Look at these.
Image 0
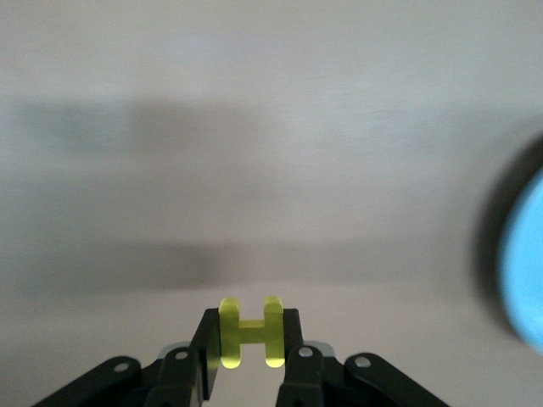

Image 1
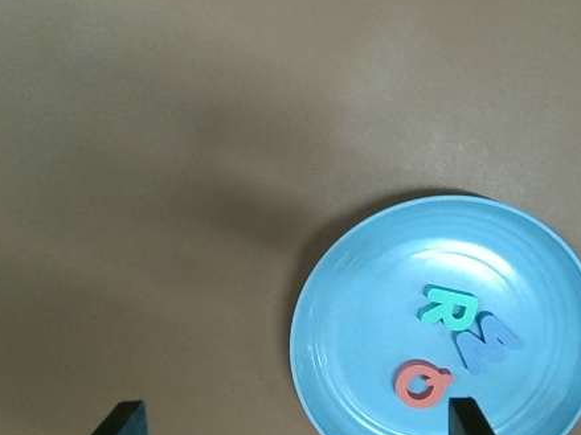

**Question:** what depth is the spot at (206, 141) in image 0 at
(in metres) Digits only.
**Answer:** 0.212

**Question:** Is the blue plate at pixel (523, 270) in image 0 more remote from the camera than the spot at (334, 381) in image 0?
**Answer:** Yes

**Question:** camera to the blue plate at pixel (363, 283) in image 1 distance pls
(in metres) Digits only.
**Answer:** 0.330

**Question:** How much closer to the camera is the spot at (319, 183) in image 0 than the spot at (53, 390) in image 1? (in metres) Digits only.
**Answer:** 0.144

